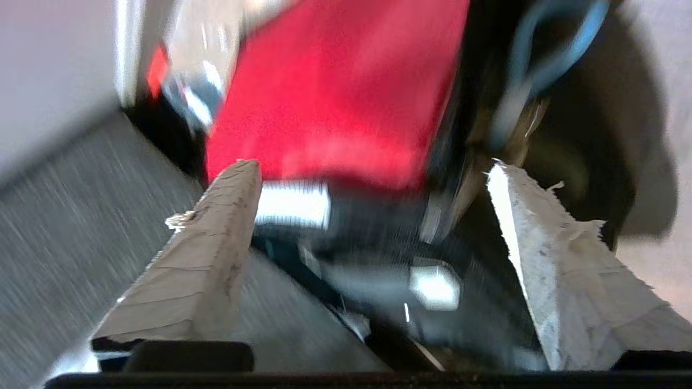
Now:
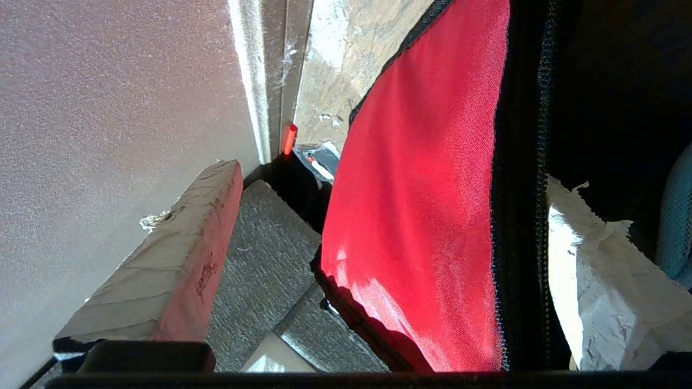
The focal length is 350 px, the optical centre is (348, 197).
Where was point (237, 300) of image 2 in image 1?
[85, 247]
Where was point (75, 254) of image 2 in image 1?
out of view
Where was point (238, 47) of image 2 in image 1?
out of view
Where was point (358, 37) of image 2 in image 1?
out of view
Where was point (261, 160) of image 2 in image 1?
[119, 85]
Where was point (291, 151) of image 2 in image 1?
[155, 82]
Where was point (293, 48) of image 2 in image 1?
out of view
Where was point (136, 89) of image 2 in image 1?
out of view
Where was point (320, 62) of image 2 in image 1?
out of view
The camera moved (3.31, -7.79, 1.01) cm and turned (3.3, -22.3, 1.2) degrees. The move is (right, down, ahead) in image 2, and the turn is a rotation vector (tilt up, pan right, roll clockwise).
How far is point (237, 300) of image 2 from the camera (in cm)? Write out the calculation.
Match in image 1: (85, 247)
Lens distortion: small
With the camera's turn undone = (85, 247) rotated by (-3.3, 22.3, -1.2) degrees = (256, 261)
Parallax in y = 261 - 300 = -39 px
Pixels from centre = 261 - 197 = 64 px
Depth = (focal length * move down - pixels from centre * move ahead) / parallax = (350 * (-7.79) - 64 * 1.01) / (-39) = (-2726.5 - 64.64) / (-39) = -2791.14 / (-39) = 71.6 cm
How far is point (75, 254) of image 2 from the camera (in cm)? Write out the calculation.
Match in image 1: out of view, so can't triangulate
Depth by eye ≈ 35.7 cm
